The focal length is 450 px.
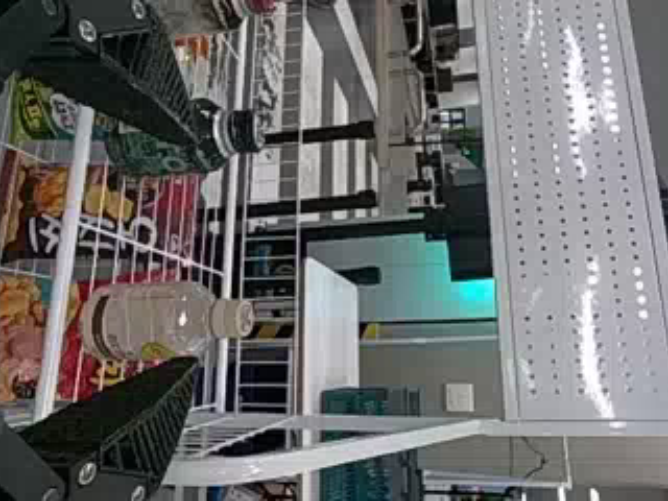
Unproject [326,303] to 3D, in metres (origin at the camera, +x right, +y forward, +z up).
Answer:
(-0.019, 1.400, -0.163)

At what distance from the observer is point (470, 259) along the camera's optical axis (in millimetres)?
1484

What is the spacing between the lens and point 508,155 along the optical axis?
54.4 centimetres

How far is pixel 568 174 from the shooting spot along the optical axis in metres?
0.516

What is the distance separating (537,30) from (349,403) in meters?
1.039

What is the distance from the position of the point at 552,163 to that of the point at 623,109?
0.116 m

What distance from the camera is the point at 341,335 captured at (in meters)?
1.517

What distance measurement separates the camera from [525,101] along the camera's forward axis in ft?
1.840

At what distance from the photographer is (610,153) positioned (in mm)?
513

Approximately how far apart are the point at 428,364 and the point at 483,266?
29.85 inches

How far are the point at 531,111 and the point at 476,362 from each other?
1.660 metres

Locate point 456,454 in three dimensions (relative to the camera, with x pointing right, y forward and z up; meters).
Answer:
(0.544, 1.966, -0.904)

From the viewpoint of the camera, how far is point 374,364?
2150mm

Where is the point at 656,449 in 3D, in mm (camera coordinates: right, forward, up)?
(1300, 1706, -806)

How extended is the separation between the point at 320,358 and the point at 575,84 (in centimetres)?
98.8

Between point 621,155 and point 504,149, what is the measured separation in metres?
0.136

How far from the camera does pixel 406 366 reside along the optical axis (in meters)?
2.102

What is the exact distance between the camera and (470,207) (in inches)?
59.07
